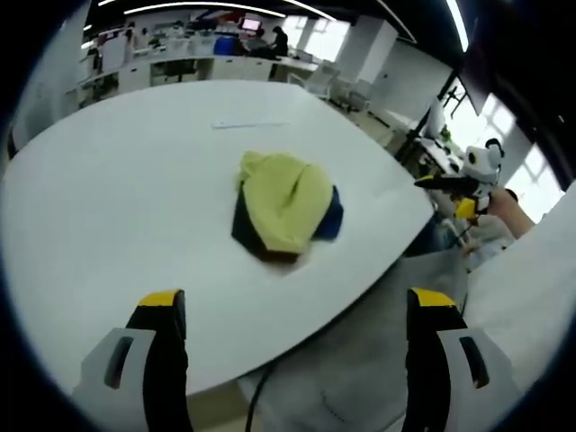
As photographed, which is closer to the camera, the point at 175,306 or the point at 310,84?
the point at 175,306

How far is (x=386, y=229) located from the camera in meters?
0.462

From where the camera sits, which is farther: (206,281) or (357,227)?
(357,227)

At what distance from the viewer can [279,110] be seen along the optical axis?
734 mm

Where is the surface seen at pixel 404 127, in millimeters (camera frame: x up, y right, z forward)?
(984, 1277, 1818)

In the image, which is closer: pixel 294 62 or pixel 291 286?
pixel 291 286

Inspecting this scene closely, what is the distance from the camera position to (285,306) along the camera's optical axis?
26.9 cm

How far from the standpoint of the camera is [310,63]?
3309mm

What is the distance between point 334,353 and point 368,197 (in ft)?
1.359

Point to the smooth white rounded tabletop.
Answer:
[117, 198]

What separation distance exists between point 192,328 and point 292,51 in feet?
17.997

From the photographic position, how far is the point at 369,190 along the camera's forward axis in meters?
0.550

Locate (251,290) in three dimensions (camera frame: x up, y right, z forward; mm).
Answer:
(-120, -67, 269)

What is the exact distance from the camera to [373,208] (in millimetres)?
496

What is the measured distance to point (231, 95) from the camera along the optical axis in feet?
2.349

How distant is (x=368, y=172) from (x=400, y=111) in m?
4.518

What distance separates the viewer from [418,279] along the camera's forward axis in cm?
33.0

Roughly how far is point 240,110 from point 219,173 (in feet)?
1.248
